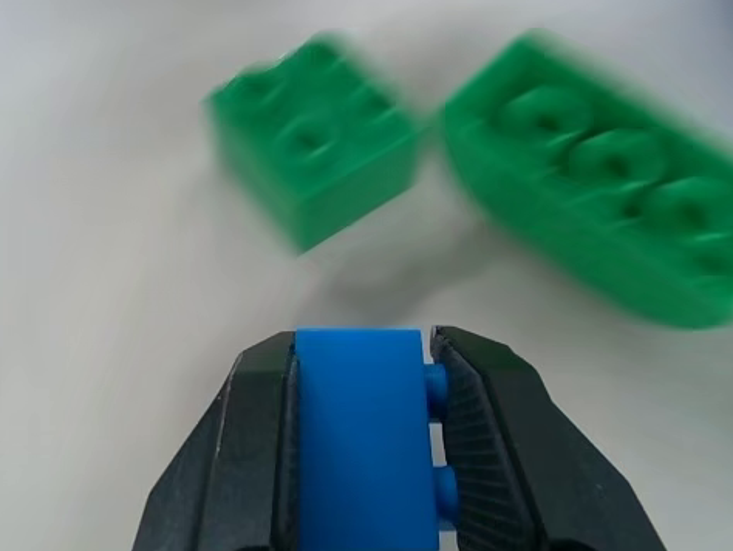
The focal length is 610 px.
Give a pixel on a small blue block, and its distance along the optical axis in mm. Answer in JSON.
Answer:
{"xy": [367, 463], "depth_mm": 84}

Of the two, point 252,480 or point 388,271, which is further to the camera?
point 388,271

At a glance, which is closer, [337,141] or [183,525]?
[183,525]

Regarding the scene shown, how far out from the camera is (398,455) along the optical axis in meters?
0.085

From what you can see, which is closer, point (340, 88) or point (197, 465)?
point (197, 465)

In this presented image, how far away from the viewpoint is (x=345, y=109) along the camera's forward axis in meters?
0.122

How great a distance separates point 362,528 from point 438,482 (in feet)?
0.042

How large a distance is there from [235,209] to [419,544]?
0.085m

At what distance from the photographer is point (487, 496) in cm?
7.1

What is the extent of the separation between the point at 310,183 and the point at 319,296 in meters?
0.026

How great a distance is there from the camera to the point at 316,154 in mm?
115

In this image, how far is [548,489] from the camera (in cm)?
6.2

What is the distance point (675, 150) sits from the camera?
0.366ft

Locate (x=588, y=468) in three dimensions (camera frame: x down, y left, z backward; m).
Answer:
(0.021, -0.024, -0.065)

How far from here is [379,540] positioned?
3.16 inches

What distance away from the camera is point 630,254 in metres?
0.107

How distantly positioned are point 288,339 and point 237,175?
5.7 cm

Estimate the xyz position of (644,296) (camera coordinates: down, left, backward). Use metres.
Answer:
(0.004, -0.051, -0.114)
